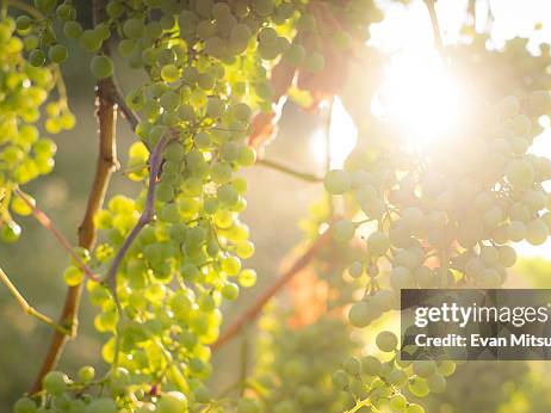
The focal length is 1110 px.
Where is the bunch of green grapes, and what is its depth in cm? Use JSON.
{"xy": [456, 193], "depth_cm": 54.1}
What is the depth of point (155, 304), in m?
0.626
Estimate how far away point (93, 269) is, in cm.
62.9
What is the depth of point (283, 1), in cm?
59.0
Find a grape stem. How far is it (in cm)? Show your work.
Position in the image: (146, 214)
Endpoints: (115, 302), (169, 130)
Size in the image = √((169 − 115)² + (302 − 130)²) = 180 px
Real size ≈ 9.0 cm
Depth = focal length × real size ÷ size in the image = 1110 × 9.0 ÷ 180 = 55.5 cm
